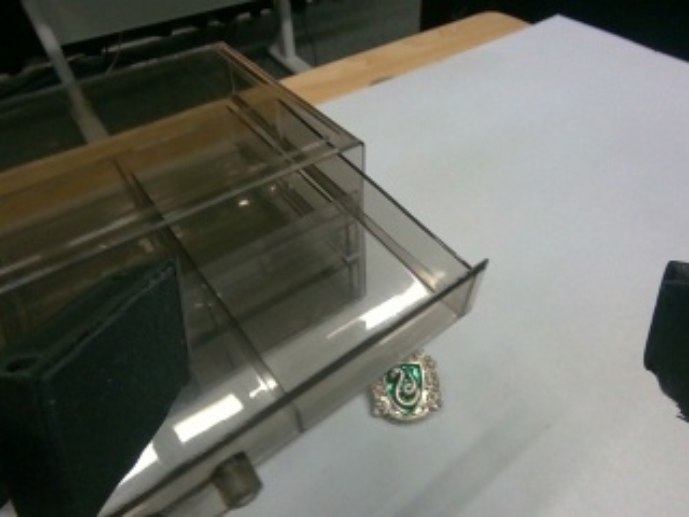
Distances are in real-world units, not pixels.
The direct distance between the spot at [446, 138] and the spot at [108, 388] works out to 0.350 m.
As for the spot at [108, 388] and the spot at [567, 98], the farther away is the spot at [567, 98].
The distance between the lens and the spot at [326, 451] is 0.211 m.
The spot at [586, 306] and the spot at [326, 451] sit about 0.165 m from each other.
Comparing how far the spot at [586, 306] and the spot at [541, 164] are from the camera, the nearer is the spot at [586, 306].
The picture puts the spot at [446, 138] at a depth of 0.376 m.
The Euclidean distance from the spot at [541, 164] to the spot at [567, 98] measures 0.114 m.
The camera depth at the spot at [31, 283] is 0.151 m.
